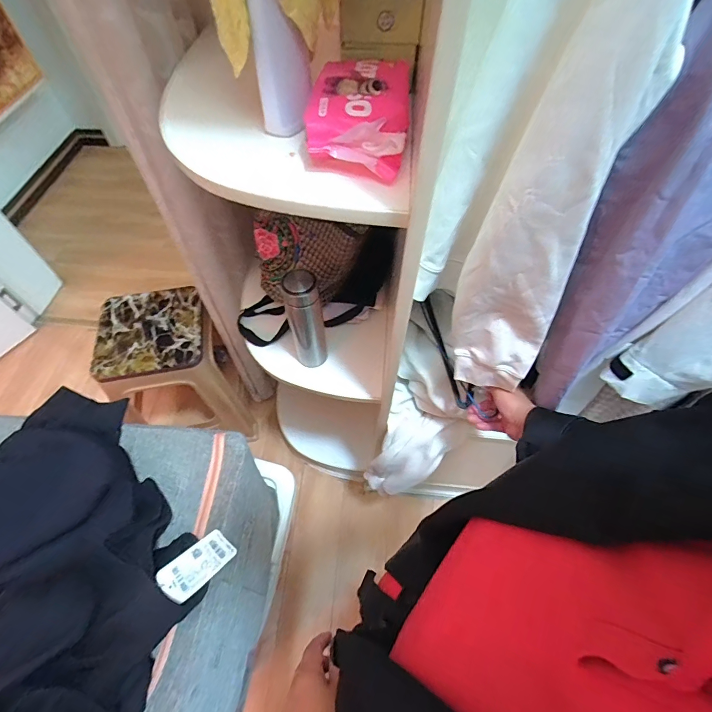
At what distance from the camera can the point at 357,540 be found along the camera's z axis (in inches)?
49.46

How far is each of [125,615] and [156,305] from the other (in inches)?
32.97

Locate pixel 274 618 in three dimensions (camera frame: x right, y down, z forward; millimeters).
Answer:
(-230, 744, 1099)

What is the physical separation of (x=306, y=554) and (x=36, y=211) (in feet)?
7.194

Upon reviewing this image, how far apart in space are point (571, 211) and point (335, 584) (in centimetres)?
122.4

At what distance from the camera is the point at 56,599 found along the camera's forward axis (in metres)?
0.423

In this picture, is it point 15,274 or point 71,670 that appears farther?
point 15,274

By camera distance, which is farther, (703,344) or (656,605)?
(703,344)

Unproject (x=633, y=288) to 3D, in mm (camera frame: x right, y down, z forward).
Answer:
(293, -71, 410)

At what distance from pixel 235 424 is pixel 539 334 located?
103.8 centimetres

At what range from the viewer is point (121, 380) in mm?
976

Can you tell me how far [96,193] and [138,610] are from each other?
2242mm

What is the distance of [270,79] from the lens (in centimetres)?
42.1

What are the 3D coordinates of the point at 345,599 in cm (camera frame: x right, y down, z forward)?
(-3.1, 75.8, 120.8)

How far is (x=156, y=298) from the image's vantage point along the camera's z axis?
1096 millimetres

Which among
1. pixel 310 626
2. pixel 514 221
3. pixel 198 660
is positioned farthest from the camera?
pixel 310 626

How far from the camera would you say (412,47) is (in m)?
0.490

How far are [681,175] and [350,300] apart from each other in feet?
1.981

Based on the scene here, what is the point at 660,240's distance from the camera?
376 mm

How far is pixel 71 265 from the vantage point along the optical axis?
169.9cm

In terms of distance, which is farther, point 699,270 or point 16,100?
point 16,100

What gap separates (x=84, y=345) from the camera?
5.064ft

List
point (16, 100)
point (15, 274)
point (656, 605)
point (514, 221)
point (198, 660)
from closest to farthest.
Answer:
point (656, 605)
point (514, 221)
point (198, 660)
point (15, 274)
point (16, 100)
